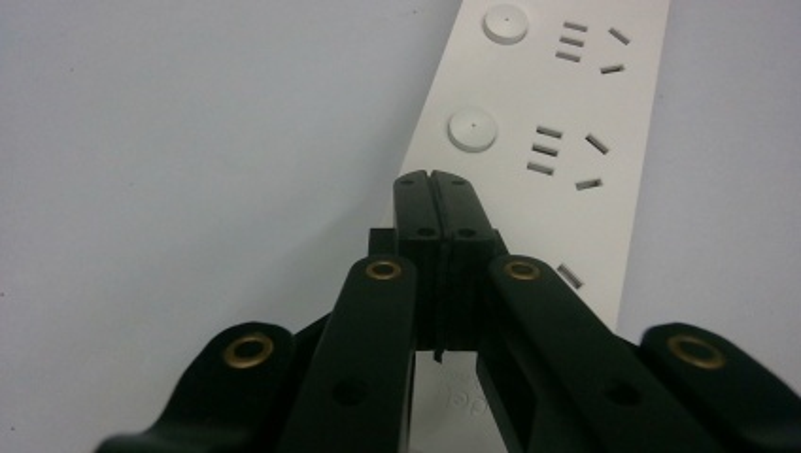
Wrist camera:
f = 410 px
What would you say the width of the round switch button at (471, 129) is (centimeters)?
1.5 cm.
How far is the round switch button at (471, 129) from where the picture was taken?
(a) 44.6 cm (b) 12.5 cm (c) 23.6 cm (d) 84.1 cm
(b) 12.5 cm
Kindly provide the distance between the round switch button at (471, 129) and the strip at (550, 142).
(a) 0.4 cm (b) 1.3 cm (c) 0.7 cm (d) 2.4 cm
(d) 2.4 cm
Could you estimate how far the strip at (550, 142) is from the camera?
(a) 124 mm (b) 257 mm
(a) 124 mm
